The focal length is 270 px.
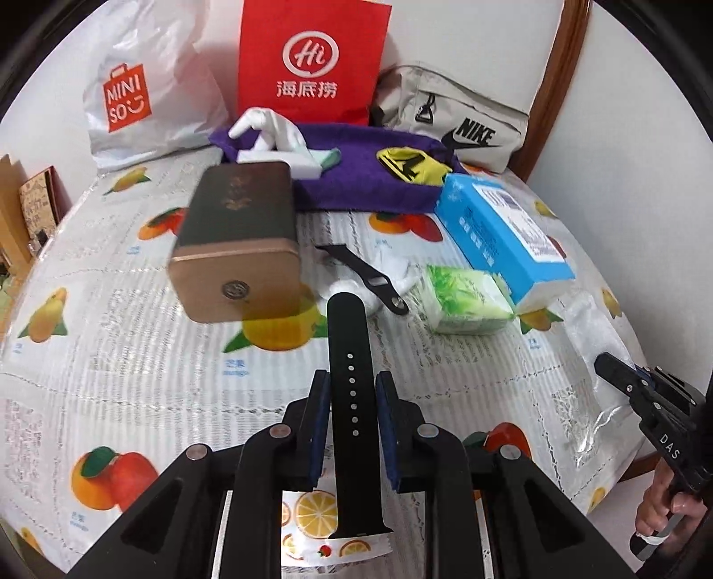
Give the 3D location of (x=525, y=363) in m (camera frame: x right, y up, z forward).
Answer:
(0.150, -0.047, 0.200)

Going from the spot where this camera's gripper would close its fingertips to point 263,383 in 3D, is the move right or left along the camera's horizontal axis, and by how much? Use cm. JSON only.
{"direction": "left", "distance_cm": 5.4}

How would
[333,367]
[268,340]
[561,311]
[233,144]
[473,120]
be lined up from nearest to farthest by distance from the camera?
[333,367] → [268,340] → [561,311] → [233,144] → [473,120]

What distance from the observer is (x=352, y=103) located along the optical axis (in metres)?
0.362

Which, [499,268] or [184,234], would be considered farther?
[499,268]

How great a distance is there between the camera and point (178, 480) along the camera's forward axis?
0.051 meters

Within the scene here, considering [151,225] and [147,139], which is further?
[147,139]

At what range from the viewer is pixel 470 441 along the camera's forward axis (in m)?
0.156

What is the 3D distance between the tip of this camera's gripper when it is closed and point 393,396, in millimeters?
36

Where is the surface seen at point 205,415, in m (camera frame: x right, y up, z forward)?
(-0.087, -0.063, 0.137)

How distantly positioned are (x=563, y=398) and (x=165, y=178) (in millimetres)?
517

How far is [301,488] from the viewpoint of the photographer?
6.3cm

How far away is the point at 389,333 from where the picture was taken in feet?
0.645

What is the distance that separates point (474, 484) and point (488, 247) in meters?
0.220

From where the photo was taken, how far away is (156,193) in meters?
0.253

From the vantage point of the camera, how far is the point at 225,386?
0.151m

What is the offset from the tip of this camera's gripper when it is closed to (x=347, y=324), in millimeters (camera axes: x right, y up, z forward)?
(-2, 27, 12)

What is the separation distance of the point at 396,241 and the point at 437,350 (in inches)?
4.68

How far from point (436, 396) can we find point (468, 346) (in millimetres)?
53

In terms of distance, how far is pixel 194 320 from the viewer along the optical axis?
0.168 meters

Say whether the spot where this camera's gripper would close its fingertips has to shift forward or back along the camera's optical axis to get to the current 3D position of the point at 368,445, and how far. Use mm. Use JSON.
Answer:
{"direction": "back", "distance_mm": 23}

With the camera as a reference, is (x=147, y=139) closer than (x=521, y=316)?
No

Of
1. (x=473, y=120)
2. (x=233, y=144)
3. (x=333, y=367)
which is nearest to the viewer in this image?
(x=333, y=367)

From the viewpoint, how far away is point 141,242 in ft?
0.673

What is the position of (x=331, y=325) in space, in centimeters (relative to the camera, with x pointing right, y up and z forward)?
(-1.1, -0.8, 14.1)

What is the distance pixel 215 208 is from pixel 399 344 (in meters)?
0.157
